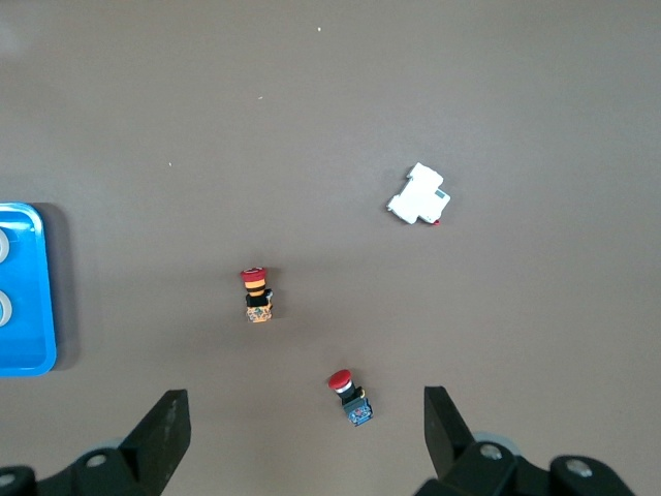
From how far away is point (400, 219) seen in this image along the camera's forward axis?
0.592 m

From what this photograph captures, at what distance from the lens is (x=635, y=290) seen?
59.0 centimetres

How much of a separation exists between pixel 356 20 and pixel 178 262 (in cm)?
44.3

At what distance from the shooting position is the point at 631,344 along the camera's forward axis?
0.599 m

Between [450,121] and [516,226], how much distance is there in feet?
0.599

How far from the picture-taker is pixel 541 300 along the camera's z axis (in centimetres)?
59.7

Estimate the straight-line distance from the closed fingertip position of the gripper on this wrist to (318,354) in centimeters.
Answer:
46.6

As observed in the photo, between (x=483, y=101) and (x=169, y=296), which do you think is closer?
(x=483, y=101)

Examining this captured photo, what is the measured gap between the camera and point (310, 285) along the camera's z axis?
60.7 cm

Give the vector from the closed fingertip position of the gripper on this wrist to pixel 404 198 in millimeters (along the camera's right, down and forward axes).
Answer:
(110, -130, 391)

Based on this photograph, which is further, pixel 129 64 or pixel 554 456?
pixel 554 456

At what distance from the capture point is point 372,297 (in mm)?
606

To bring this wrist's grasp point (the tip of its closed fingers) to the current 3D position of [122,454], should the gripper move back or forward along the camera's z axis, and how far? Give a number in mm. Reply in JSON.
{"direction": "back", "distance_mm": 54}

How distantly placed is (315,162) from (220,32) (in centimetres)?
23.2

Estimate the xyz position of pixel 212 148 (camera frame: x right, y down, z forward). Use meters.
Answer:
(-0.179, -0.150, 0.591)

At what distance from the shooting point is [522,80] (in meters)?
0.565

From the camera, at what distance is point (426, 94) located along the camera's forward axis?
57.3cm

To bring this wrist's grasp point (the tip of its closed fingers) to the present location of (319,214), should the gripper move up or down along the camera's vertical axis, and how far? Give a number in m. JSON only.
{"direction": "up", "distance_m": 0.112}

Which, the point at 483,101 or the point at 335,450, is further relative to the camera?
the point at 335,450

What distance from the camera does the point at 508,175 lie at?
22.83 inches

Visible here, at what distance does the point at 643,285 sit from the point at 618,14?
387 millimetres

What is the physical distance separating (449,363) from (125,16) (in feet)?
2.311

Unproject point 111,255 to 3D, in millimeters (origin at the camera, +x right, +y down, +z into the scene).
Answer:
(-342, 9, 613)

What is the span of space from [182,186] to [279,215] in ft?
0.500

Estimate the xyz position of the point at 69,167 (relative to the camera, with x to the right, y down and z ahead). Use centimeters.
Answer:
(-39.9, -12.4, 60.1)
